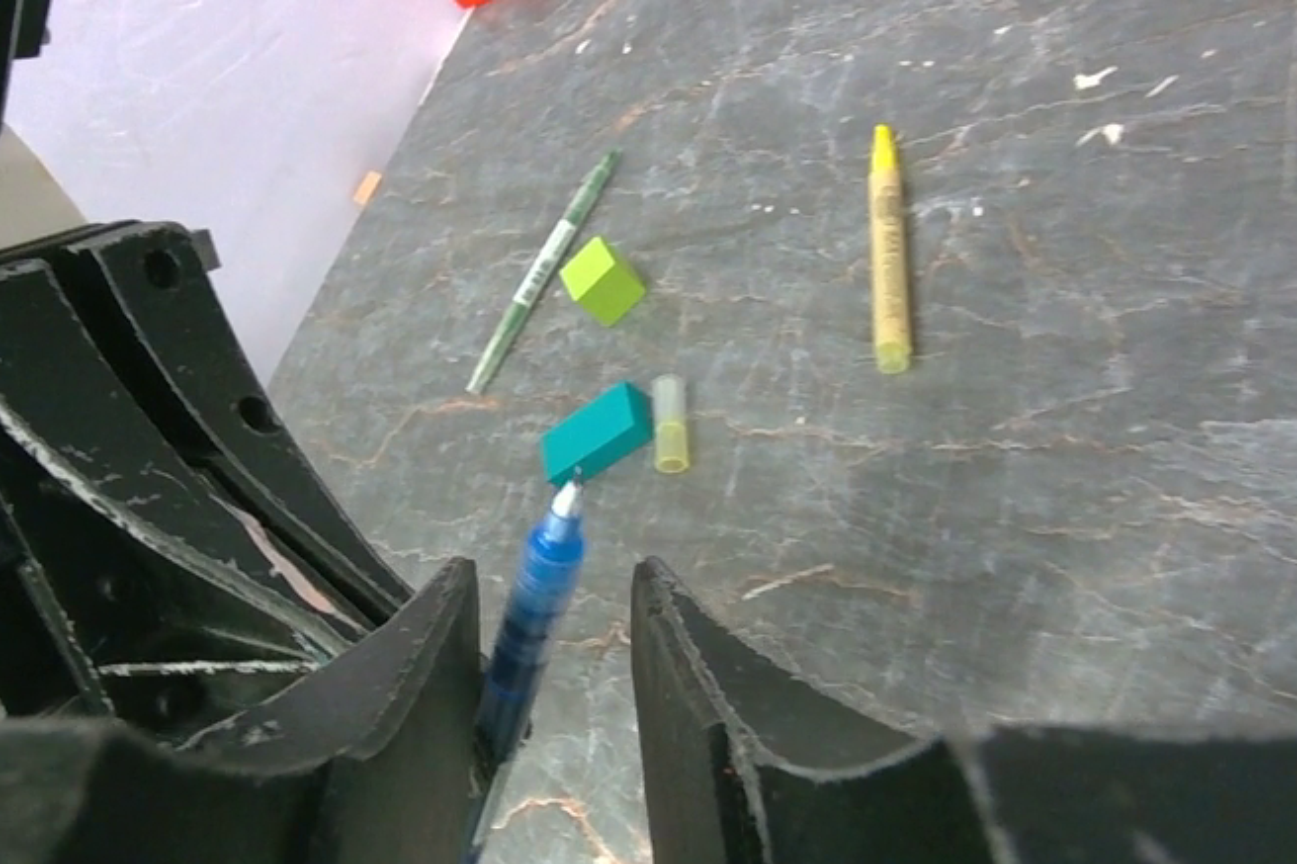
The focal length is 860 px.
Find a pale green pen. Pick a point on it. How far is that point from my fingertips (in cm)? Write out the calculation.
Where the fingertips would meet: pixel (553, 573), depth ≈ 15.0 cm
Pale green pen: pixel (517, 301), depth ≈ 44.3 cm
Ahead = object depth - fingertip depth = 44.3 - 15.0 = 29.3 cm
Right of the fingertips ≈ -2.2 cm
Down from the fingertips ≈ -10.8 cm
Total distance = sqrt(ahead^2 + right^2 + down^2) = sqrt(29.3^2 + (-2.2)^2 + (-10.8)^2) = 31.3 cm
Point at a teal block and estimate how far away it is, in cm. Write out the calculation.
Position in the image: (605, 430)
Edge pixels: (544, 468), (650, 402)
Apparent size = sqrt((650 - 544)^2 + (468 - 402)^2) = 125 px
True size ≈ 5.4 cm
Depth = focal length * true size / apparent size = 860 * 5.4 / 125 = 37.2 cm
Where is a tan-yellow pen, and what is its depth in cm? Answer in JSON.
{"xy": [890, 285], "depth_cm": 28.8}
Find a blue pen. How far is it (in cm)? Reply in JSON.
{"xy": [546, 578], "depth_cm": 12.6}
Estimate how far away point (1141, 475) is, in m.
0.22
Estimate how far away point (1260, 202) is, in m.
0.23
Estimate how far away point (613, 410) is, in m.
0.35
